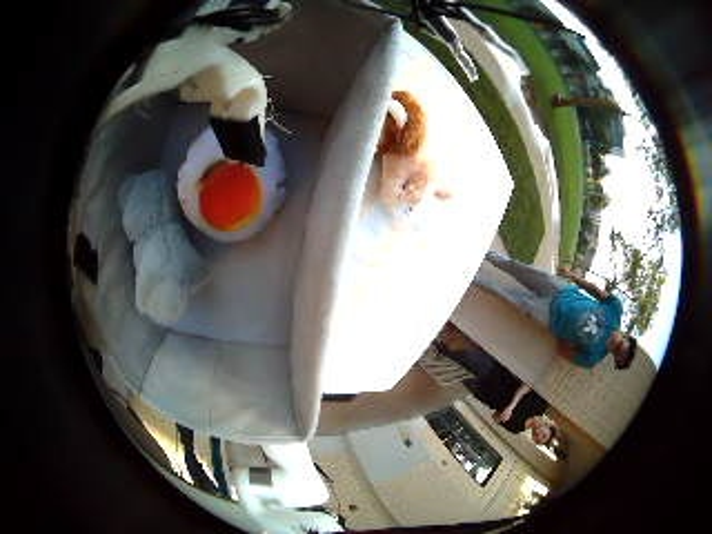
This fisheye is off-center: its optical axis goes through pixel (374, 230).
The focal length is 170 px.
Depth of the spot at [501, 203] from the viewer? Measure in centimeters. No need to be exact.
37 cm.
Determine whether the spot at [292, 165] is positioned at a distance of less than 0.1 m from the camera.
No
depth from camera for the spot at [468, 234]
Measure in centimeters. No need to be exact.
Roughly 33 cm.
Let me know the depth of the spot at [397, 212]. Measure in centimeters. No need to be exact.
Estimated at 25 cm.
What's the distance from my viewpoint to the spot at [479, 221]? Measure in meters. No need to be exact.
0.34 m or so.
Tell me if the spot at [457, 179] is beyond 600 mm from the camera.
No
